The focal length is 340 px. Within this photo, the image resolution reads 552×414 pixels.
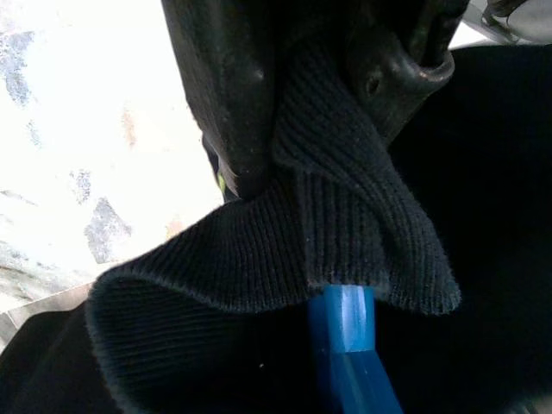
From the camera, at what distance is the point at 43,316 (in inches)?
32.50

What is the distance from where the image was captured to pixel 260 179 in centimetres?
7.4

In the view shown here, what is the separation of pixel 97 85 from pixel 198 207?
33.9 centimetres

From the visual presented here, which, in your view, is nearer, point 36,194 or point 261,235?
point 261,235

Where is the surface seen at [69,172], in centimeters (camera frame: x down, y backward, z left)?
(-9.2, -78.8, 47.2)

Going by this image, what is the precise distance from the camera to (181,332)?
7.7 centimetres

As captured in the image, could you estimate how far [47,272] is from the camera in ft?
3.003

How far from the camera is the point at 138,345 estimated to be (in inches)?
2.93

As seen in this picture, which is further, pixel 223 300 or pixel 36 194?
pixel 36 194

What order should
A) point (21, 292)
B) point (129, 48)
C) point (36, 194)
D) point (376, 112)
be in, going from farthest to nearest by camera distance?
point (21, 292) → point (36, 194) → point (129, 48) → point (376, 112)

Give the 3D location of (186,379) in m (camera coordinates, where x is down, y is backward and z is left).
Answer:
(0.038, -0.077, 0.020)

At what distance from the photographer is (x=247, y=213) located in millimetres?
74

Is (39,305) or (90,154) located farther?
(39,305)

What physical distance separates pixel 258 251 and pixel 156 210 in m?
0.827

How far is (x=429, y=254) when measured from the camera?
6.3cm

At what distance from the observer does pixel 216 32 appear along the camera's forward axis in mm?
63

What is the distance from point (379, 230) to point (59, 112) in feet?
2.779

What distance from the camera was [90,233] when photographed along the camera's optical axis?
86.5cm

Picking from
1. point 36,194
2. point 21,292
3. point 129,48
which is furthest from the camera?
point 21,292

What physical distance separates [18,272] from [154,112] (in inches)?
23.13

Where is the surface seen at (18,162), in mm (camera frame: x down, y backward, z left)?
(-111, -771, 577)

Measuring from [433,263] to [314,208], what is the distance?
2.5 cm

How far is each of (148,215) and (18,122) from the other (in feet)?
1.079
